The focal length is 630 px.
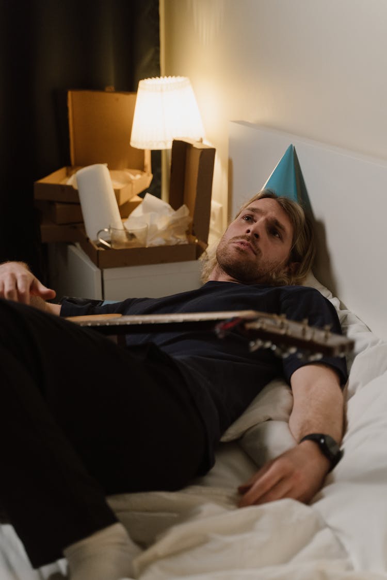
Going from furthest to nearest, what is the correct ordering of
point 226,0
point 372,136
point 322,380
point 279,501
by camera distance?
point 226,0 > point 372,136 > point 322,380 > point 279,501

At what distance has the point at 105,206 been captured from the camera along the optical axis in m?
2.37

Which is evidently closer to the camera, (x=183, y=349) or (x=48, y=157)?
(x=183, y=349)

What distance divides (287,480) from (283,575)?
0.23m

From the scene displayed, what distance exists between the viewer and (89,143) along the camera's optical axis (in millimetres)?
2939

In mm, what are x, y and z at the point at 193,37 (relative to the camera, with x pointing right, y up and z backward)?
(1, 1139, -2846)

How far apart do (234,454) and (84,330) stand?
411mm

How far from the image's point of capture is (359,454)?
106cm

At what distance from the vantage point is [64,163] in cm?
303

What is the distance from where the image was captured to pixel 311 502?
1.04 meters

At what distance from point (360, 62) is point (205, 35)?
1.23m

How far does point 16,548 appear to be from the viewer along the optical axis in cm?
94

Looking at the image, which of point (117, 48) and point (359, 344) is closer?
point (359, 344)

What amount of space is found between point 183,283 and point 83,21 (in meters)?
1.40

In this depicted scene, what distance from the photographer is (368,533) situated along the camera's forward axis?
905 millimetres

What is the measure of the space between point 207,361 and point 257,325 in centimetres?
38

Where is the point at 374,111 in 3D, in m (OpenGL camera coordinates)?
(0.46, 0.45, -1.61)

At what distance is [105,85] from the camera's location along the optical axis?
303 cm

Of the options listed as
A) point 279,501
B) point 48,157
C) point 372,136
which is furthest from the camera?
point 48,157

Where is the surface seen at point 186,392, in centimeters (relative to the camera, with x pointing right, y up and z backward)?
(-1, -18, -110)

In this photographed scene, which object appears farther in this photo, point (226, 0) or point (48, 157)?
point (48, 157)

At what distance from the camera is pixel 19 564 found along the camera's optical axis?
35.6 inches

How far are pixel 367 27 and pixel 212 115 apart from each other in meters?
1.17
